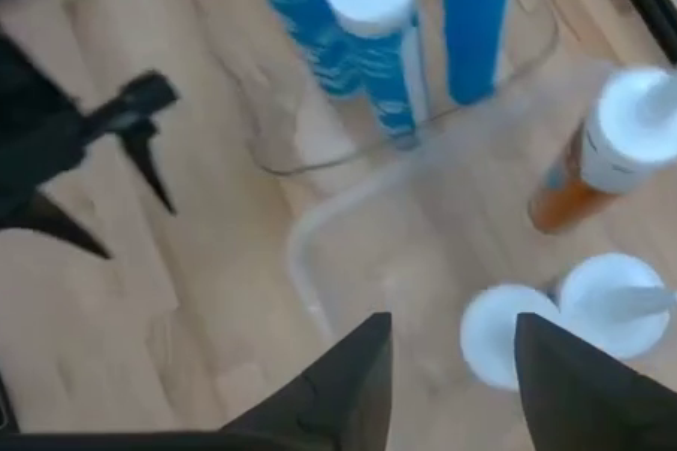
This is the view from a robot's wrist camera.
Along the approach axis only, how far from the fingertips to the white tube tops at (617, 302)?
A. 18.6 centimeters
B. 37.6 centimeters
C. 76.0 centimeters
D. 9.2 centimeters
D. 9.2 centimeters
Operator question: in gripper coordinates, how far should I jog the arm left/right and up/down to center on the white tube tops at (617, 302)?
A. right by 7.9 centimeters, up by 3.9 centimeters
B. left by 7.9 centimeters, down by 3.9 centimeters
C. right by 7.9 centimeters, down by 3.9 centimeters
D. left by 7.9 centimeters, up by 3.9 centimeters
C. right by 7.9 centimeters, down by 3.9 centimeters
